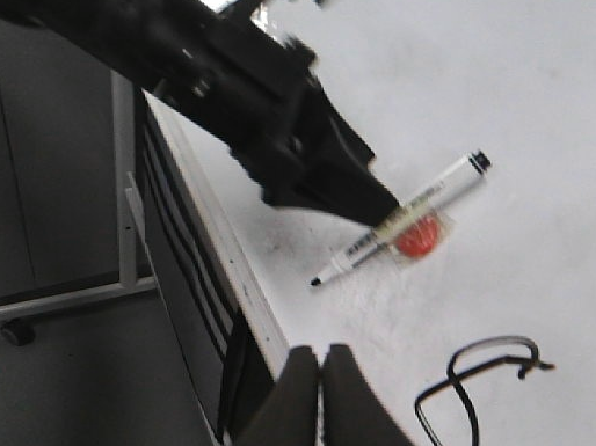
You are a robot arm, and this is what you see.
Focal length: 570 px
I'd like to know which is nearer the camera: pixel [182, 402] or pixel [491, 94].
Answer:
pixel [491, 94]
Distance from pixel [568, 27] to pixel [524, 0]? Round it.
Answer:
4 centimeters
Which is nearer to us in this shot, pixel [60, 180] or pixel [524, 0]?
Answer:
pixel [524, 0]
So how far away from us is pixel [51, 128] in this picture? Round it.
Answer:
98 centimeters
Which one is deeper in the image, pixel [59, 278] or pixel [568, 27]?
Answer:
pixel [59, 278]
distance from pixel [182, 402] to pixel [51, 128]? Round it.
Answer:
62 centimeters
